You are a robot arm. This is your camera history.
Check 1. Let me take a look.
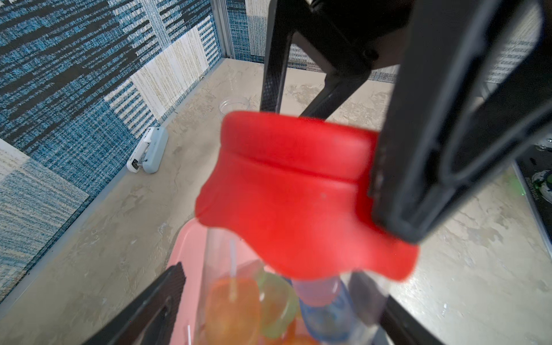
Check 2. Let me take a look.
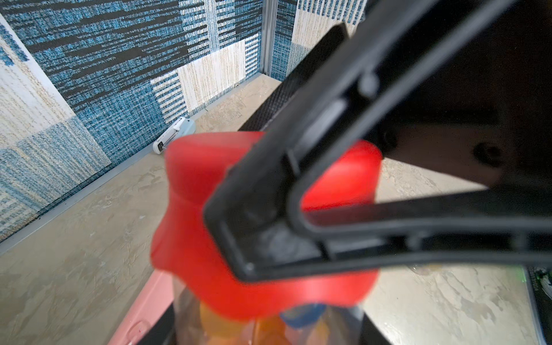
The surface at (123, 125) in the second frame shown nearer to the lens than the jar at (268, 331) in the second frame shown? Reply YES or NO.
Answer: NO
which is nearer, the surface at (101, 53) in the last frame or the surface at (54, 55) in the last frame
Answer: the surface at (54, 55) in the last frame
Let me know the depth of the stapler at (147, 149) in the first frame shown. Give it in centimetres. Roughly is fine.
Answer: approximately 39 cm
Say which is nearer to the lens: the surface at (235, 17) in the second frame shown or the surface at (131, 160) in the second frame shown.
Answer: the surface at (131, 160) in the second frame shown
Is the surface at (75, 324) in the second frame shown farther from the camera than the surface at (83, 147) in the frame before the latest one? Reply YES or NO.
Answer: NO
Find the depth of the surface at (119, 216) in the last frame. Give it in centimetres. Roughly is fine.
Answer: approximately 33 cm
